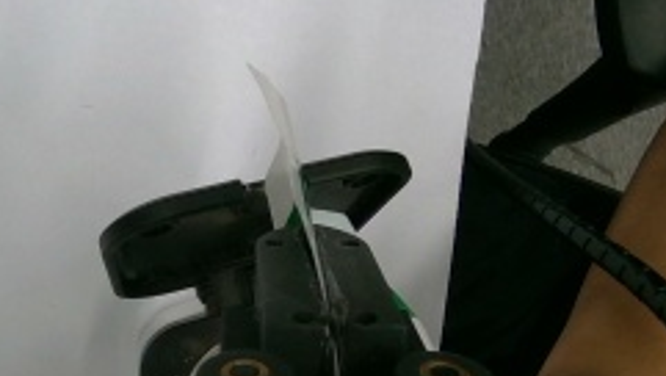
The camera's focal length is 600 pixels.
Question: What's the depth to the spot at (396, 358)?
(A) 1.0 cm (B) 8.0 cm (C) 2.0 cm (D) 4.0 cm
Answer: B

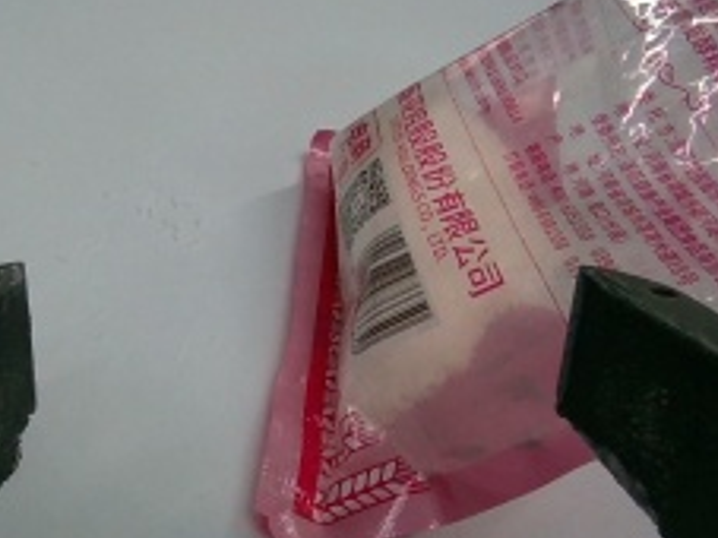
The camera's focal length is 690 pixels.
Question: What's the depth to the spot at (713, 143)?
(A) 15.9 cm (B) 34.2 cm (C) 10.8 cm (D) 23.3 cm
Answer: A

